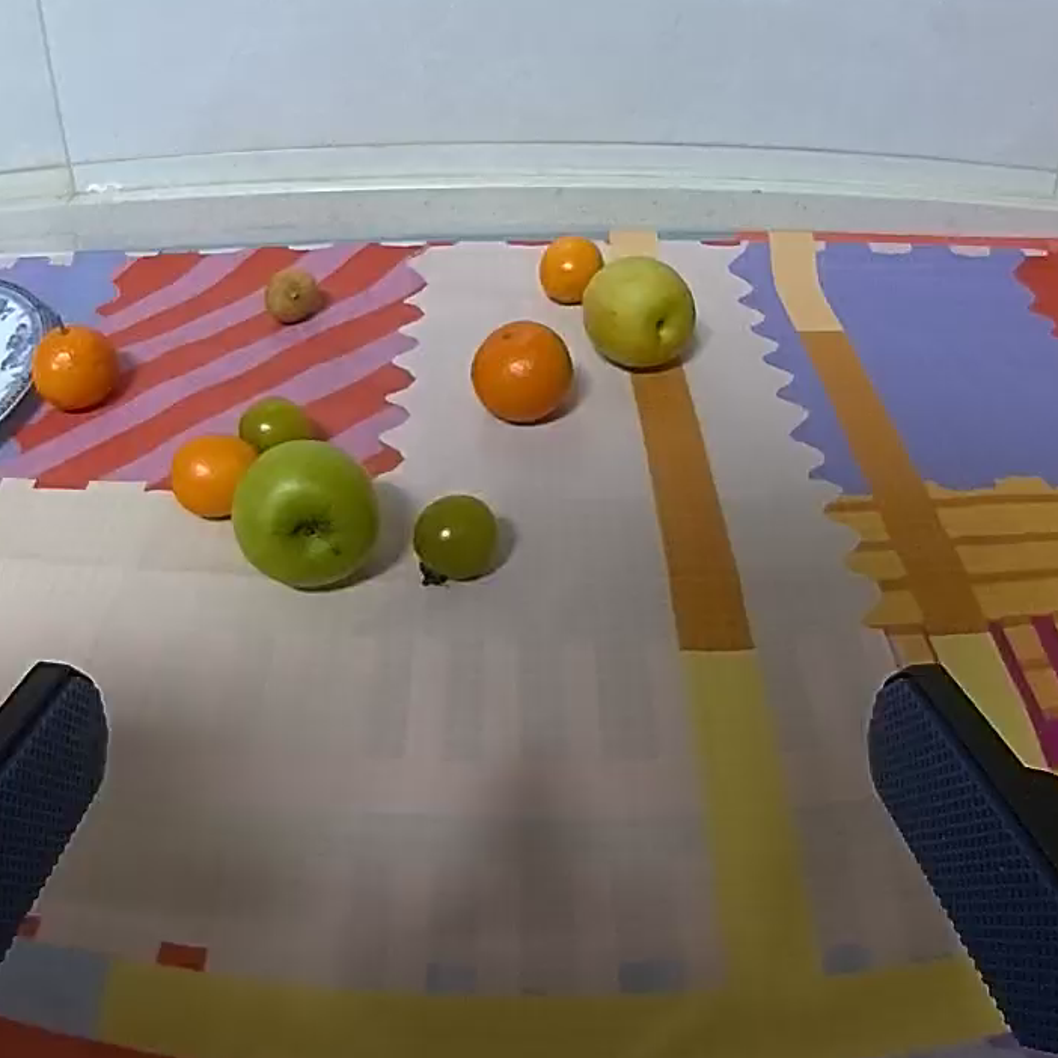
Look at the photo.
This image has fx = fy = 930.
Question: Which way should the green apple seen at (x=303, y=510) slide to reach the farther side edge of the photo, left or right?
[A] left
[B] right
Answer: B

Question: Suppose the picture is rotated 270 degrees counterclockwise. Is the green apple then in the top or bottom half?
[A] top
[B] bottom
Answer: A

